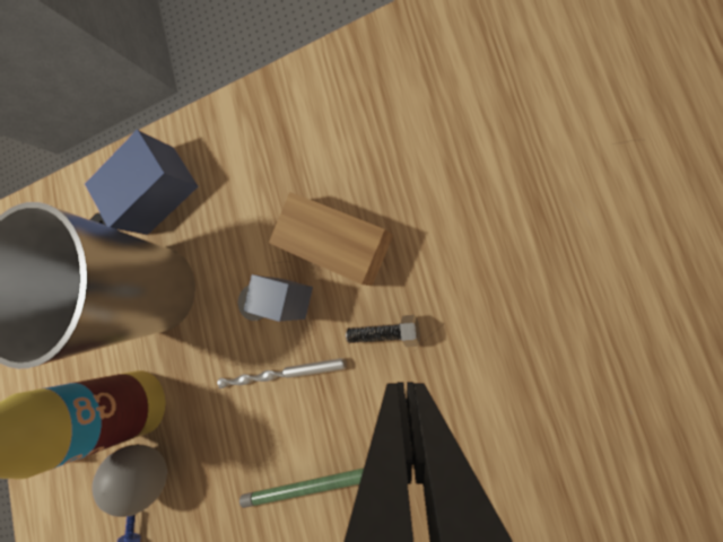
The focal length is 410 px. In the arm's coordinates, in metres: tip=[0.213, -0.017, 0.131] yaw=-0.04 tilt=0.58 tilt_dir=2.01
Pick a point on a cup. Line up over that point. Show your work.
Cup: at (111, 289)
Where the gripper would land: (449, 348)
Offset right in the picture ≈ -0.166 m
Offset up in the picture ≈ 0.033 m
Picture right, in the arm's axes = (cos(yaw), sin(yaw)) = (cos(-0.04), sin(-0.04)) = (0.999, -0.040)
Picture up, in the arm's axes = (-sin(yaw), cos(yaw)) = (0.040, 0.999)
Move = offset right × picture right + offset up × picture up = -0.166 × (0.999, -0.040) + 0.033 × (0.040, 0.999) = (-0.165, 0.040) m
Goal = tip + move = (0.213, -0.017) + (-0.165, 0.040) = (0.048, 0.023) m
Length of the move = √((-0.165)² + 0.040²) = 0.170 m
Lined up to begin with (within 0.02 m)? 0.170 ≥ 0.02, so no
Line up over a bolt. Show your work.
Bolt: at (388, 332)
Where the gripper would land: (449, 348)
Offset right in the picture ≈ -0.033 m
Offset up in the picture ≈ 0.009 m
Picture right, in the arm's axes = (cos(yaw), sin(yaw)) = (cos(-0.04), sin(-0.04)) = (0.999, -0.040)
Picture up, in the arm's axes = (-sin(yaw), cos(yaw)) = (0.040, 0.999)
Move = offset right × picture right + offset up × picture up = -0.033 × (0.999, -0.040) + 0.009 × (0.040, 0.999) = (-0.033, 0.010) m
Goal = tip + move = (0.213, -0.017) + (-0.033, 0.010) = (0.180, -0.007) m
Length of the move = √((-0.033)² + 0.010²) = 0.034 m
Lined up to begin with (within 0.02 m)? 0.034 ≥ 0.02, so no
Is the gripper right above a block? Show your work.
Block: at (331, 239)
Where the gripper would land: (449, 348)
Offset right in the picture ≈ -0.065 m
Offset up in the picture ≈ 0.062 m
Picture right, in the arm's axes = (cos(yaw), sin(yaw)) = (cos(-0.04), sin(-0.04)) = (0.999, -0.040)
Picture up, in the arm's axes = (-sin(yaw), cos(yaw)) = (0.040, 0.999)
Move = offset right × picture right + offset up × picture up = -0.065 × (0.999, -0.040) + 0.062 × (0.040, 0.999) = (-0.062, 0.065) m
Goal = tip + move = (0.213, -0.017) + (-0.062, 0.065) = (0.151, 0.048) m
Length of the move = √((-0.062)² + 0.065²) = 0.090 m
Lined up (within 0.02 m)? 0.090 ≥ 0.02, so no
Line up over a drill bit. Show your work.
Drill bit: at (287, 373)
Where the gripper would land: (449, 348)
Offset right in the picture ≈ -0.099 m
Offset up in the picture ≈ -0.018 m
Picture right, in the arm's axes = (cos(yaw), sin(yaw)) = (cos(-0.04), sin(-0.04)) = (0.999, -0.040)
Picture up, in the arm's axes = (-sin(yaw), cos(yaw)) = (0.040, 0.999)
Move = offset right × picture right + offset up × picture up = -0.099 × (0.999, -0.040) + (-0.018) × (0.040, 0.999) = (-0.100, -0.014) m
Goal = tip + move = (0.213, -0.017) + (-0.100, -0.014) = (0.113, -0.031) m
Length of the move = √((-0.100)² + (-0.014)²) = 0.101 m
Lined up to begin with (within 0.02 m)? 0.101 ≥ 0.02, so no
